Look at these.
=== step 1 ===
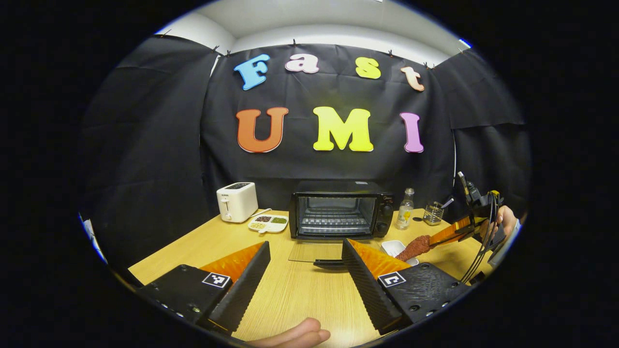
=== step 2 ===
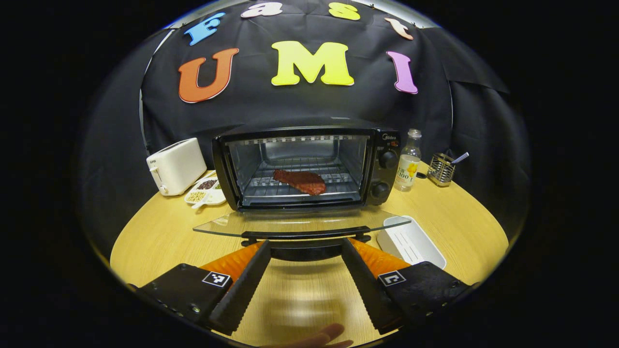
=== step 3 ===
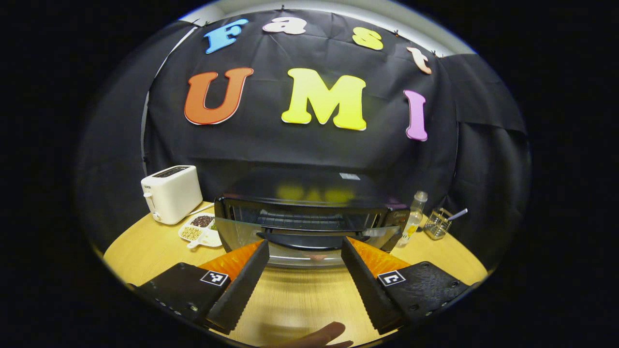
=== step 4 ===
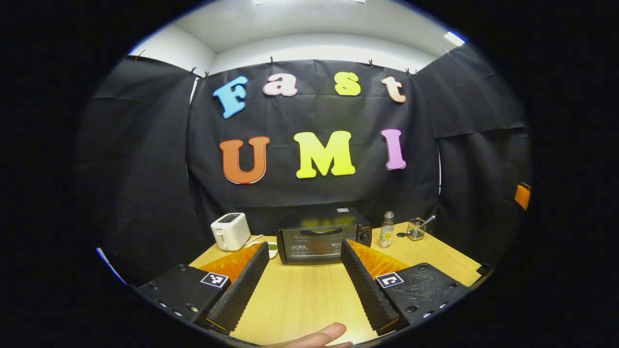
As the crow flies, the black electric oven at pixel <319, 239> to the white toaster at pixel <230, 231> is 0.390 m.
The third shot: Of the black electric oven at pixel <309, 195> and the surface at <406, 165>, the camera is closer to the black electric oven at pixel <309, 195>.
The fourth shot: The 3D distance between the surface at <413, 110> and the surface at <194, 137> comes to 1.535 m.
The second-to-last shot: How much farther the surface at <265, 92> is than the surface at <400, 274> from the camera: 0.432 m.
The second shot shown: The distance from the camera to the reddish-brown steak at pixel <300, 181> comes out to 0.320 m.
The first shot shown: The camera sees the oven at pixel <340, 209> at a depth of 0.666 m.
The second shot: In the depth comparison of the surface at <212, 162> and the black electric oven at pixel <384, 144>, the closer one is the black electric oven at pixel <384, 144>.
